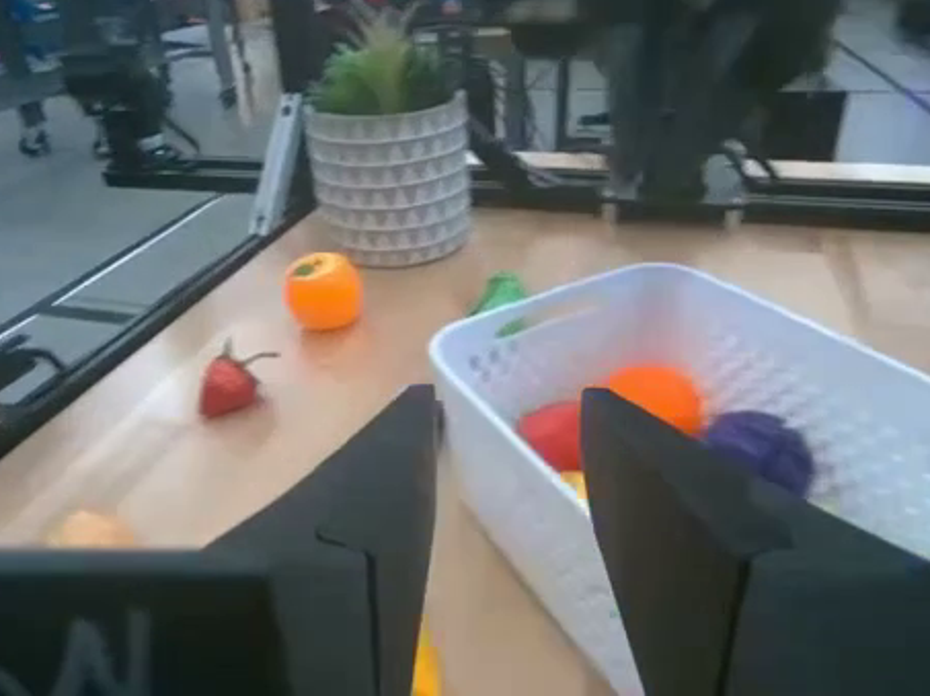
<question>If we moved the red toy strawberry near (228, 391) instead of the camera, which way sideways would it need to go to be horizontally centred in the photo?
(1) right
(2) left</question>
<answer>1</answer>
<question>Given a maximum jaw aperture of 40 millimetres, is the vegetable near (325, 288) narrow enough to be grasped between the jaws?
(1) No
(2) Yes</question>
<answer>1</answer>
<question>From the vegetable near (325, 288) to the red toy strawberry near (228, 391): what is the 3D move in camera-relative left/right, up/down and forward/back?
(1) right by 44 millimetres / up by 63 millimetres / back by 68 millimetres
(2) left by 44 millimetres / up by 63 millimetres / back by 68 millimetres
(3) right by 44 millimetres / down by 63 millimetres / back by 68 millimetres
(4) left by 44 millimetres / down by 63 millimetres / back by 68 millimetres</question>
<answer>4</answer>
